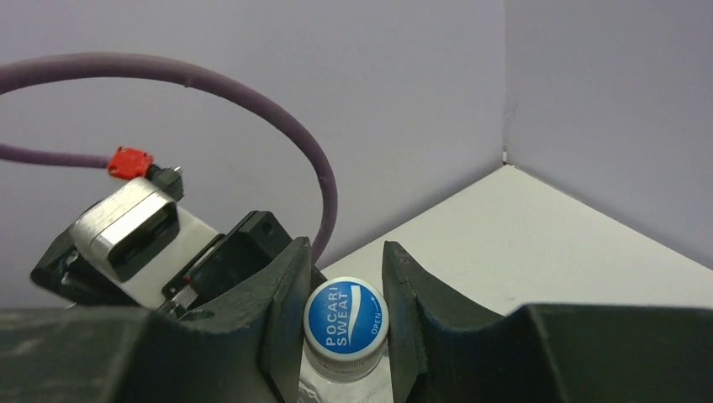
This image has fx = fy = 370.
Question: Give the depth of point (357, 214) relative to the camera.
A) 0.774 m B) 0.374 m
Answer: A

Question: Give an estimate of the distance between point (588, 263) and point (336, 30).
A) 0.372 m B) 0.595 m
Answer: B

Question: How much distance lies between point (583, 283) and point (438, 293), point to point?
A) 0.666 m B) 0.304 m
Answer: A

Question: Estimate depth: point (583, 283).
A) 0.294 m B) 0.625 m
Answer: B

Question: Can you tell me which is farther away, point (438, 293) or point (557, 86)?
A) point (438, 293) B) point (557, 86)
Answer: B

